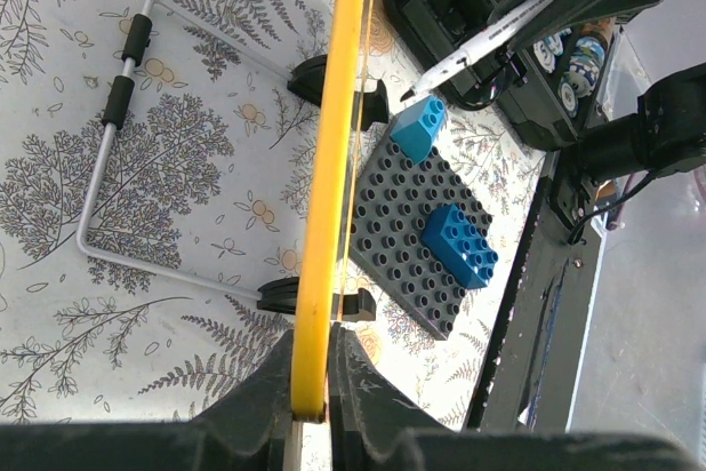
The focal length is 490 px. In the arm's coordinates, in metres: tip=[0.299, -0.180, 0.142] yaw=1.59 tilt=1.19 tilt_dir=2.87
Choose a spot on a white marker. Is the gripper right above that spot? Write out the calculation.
White marker: at (498, 33)
Spot straight below the gripper: (174, 359)
Gap right in the image ≈ 0.088 m
Gap up in the image ≈ 0.142 m
Image right, in the arm's axes = (cos(yaw), sin(yaw)) = (cos(1.59), sin(1.59)) = (-0.019, 1.000)
Image up, in the arm's axes = (-sin(yaw), cos(yaw)) = (-1.000, -0.019)
Move = gap right × image right + gap up × image up = 0.088 × (-0.019, 1.000) + 0.142 × (-1.000, -0.019) = (-0.144, 0.085) m
Goal = tip + move = (0.299, -0.180) + (-0.144, 0.085) = (0.155, -0.095) m
Distance to move = √((-0.144)² + 0.085²) = 0.167 m
Lined up (within 0.02 m)? 0.167 ≥ 0.02, so no
